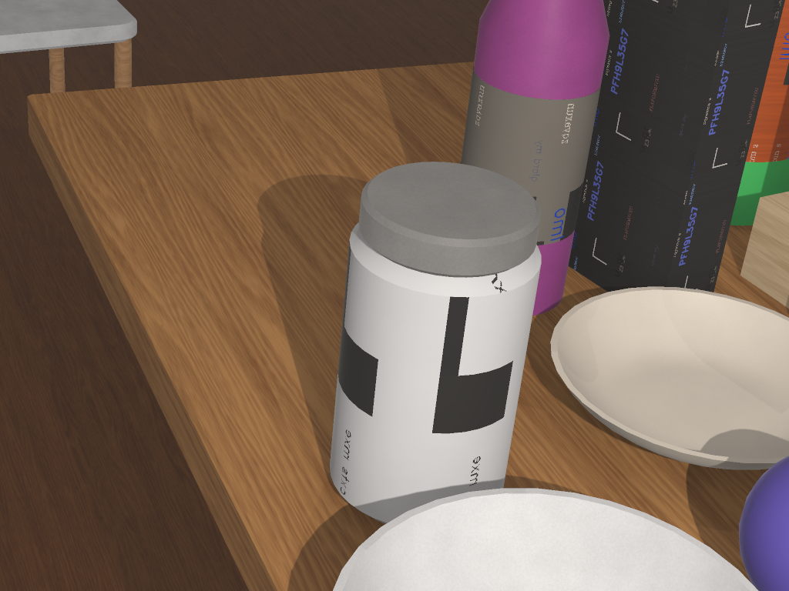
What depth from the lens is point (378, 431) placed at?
51.2 cm

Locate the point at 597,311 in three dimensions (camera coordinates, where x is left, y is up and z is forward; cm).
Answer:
(-9.5, -0.7, 65.3)

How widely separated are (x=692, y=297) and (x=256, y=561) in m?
0.26

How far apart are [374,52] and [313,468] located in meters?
3.05

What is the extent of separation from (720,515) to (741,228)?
0.881 feet

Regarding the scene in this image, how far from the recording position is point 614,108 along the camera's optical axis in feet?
2.21

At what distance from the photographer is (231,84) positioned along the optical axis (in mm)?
901

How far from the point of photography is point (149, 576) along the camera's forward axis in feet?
5.96

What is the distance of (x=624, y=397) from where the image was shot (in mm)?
622

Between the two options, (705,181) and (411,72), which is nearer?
(705,181)

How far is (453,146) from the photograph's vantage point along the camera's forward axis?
0.85 m

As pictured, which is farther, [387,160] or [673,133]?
[387,160]

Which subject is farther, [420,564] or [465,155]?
[465,155]

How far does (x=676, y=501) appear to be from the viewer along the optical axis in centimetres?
56.7

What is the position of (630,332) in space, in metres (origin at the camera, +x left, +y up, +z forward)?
(-0.112, -0.017, 0.658)

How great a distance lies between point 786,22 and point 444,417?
0.35m

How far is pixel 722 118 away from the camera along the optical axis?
25.14 inches
